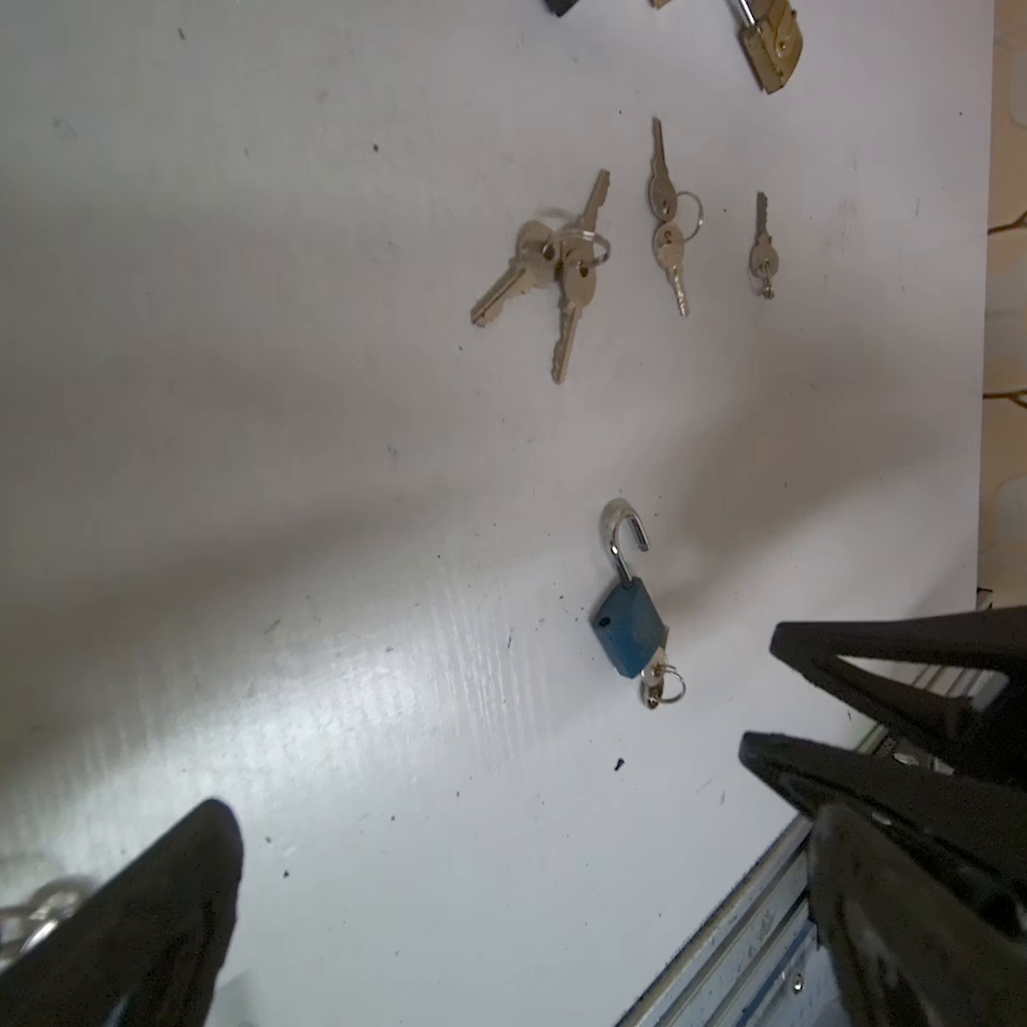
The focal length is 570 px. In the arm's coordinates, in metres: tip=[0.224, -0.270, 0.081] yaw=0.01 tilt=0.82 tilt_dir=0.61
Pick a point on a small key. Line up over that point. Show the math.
Small key: at (669, 240)
Where the gripper would land: (343, 719)
Offset right in the image ≈ 0.122 m
Offset up in the image ≈ 0.141 m
Image right, in the arm's axes = (cos(yaw), sin(yaw)) = (cos(0.01), sin(0.01)) = (1.000, 0.010)
Image up, in the arm's axes = (-sin(yaw), cos(yaw)) = (-0.010, 1.000)
Move = offset right * image right + offset up * image up = 0.122 * (1.000, 0.010) + 0.141 * (-0.010, 1.000) = (0.121, 0.142) m
New position = tip + move = (0.224, -0.270) + (0.121, 0.142) = (0.345, -0.128) m
Distance to move = sqrt(0.121^2 + 0.142^2) = 0.187 m
Lined up before moving (within 0.02 m)? 0.187 >= 0.02, so no
